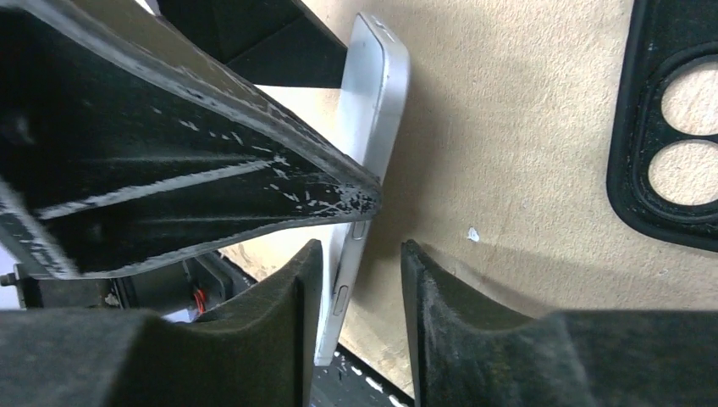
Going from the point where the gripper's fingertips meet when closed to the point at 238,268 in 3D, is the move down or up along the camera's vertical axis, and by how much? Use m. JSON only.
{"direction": "down", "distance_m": 0.038}

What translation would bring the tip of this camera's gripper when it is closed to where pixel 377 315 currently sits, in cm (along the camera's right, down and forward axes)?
(0.8, 4.1, 4.6)

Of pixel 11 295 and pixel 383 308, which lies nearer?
pixel 383 308

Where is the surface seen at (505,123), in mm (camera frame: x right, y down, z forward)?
(47, -29, 125)

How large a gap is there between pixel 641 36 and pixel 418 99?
7.6 centimetres

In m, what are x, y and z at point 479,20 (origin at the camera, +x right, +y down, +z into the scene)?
(0.039, -0.064, 0.124)

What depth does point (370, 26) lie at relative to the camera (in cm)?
11.1

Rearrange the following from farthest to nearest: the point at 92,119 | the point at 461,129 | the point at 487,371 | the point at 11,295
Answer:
the point at 11,295 → the point at 461,129 → the point at 92,119 → the point at 487,371

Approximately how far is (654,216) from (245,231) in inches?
4.25

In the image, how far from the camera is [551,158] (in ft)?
0.379

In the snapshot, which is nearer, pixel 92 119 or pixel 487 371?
pixel 487 371

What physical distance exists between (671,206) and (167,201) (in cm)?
12.9

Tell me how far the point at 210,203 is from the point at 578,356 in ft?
0.287

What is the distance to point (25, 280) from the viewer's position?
290 millimetres

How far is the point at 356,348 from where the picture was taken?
21.6 centimetres

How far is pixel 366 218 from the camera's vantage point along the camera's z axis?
109 millimetres

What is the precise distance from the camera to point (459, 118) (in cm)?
13.7

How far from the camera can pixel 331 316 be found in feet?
0.485

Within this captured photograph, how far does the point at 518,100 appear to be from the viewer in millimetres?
120

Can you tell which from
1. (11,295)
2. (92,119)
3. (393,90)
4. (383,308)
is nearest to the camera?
(92,119)

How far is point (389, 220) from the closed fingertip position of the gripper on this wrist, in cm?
3.0

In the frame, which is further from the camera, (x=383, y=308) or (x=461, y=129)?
(x=383, y=308)

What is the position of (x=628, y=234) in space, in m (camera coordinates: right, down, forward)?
(0.075, 0.007, 0.104)

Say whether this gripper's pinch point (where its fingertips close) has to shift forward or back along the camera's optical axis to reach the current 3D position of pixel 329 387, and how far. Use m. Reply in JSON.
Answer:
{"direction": "forward", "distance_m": 0.092}

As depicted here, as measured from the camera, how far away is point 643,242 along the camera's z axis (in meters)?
0.102

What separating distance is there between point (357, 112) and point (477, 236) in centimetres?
6.5

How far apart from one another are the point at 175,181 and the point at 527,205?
10.6cm
